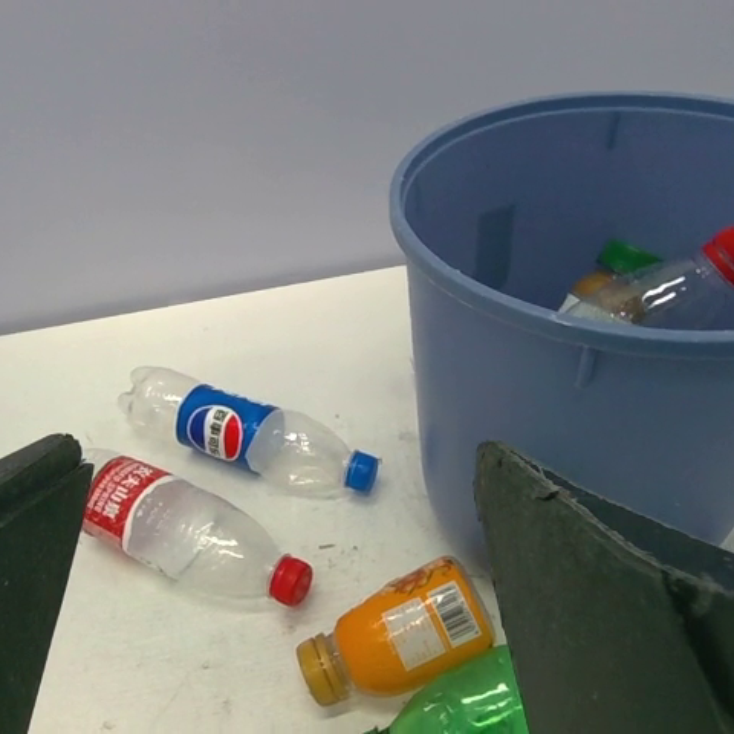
Question: Would a small move of the gripper to the camera's left take it farther from the orange juice bottle at (418, 627)?
Answer: yes

Question: Is the green bottle at (467, 704) inside a full-height crop that spans from the image's right edge to the gripper?
Answer: yes

